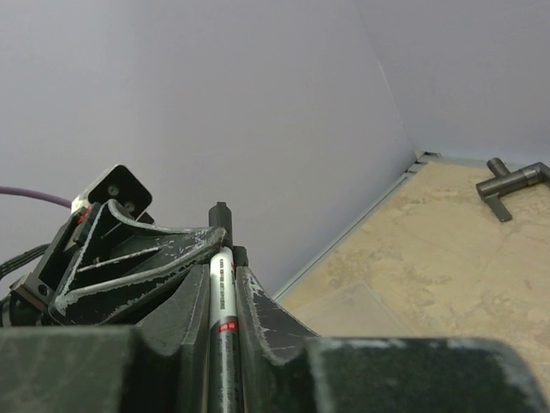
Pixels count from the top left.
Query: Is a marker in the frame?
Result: yes
